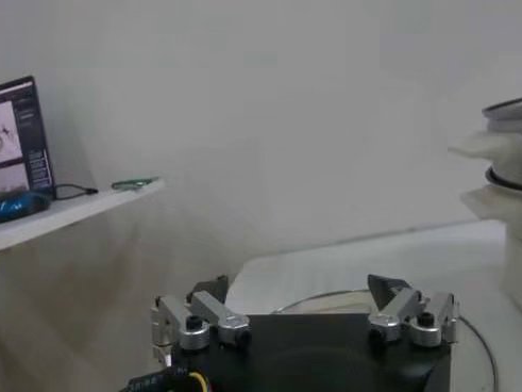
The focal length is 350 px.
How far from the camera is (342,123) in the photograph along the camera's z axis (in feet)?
2.184

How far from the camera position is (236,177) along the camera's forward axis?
29.05 inches

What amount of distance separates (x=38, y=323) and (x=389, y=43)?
1.072 m

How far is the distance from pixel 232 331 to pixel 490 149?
0.281 m

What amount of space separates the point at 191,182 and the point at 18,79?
392 mm

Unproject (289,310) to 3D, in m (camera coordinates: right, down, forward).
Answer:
(0.041, 0.161, 0.490)

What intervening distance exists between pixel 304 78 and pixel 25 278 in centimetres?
85.3

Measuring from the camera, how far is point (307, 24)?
0.643 meters

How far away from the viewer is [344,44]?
63.5cm

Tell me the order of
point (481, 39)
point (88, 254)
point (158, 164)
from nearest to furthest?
point (481, 39)
point (158, 164)
point (88, 254)

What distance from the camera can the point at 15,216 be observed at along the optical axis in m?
0.479

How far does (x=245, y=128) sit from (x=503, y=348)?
21.71 inches

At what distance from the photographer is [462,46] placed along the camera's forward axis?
0.591 meters

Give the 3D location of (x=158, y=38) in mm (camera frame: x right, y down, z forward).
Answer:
(-204, -314, 712)

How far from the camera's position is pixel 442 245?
22.64 inches

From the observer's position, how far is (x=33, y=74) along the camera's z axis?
2.595 feet

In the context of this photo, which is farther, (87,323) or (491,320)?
(87,323)

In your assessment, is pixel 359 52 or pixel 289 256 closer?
pixel 359 52

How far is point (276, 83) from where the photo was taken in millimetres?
679

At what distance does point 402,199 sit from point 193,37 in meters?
0.520

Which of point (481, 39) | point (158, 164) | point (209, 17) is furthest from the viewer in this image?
point (158, 164)

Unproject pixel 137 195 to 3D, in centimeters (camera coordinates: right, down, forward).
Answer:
(-19.2, -0.1, 55.8)
